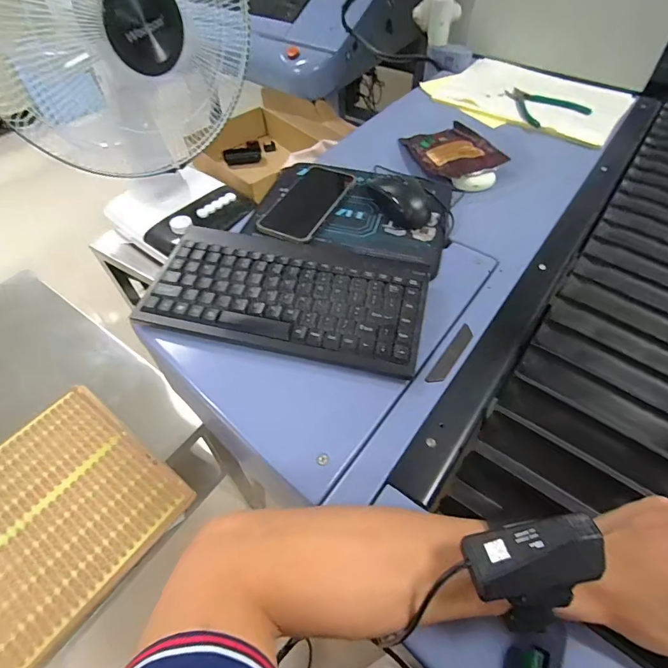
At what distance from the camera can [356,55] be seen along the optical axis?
130.8cm

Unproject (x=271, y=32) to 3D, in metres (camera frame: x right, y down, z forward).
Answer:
(-0.202, -0.968, 1.267)

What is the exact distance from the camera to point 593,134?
2.096 ft

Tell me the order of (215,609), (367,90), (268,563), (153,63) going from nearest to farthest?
1. (215,609)
2. (268,563)
3. (153,63)
4. (367,90)

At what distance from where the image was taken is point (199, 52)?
73.6 cm

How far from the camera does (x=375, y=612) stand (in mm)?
236

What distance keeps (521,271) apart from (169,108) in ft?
2.442

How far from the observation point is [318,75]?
1.328m

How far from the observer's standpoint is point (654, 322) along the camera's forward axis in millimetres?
429

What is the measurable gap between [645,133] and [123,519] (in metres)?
1.040

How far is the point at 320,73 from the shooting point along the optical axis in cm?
132.5

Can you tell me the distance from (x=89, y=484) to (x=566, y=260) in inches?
28.70

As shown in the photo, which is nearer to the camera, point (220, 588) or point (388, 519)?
point (220, 588)

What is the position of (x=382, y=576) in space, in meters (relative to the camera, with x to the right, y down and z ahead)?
(0.030, 0.150, 0.243)

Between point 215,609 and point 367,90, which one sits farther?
point 367,90

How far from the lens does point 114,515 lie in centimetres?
56.4

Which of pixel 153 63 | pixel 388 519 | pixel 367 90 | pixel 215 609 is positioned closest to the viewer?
pixel 215 609

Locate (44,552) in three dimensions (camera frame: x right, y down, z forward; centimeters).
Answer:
(-39.6, 29.8, 53.9)

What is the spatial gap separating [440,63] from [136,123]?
2.090ft

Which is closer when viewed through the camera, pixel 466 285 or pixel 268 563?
pixel 268 563

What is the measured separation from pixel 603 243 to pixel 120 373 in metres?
0.806

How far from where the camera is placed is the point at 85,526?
55.7 cm

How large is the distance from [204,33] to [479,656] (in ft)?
3.138
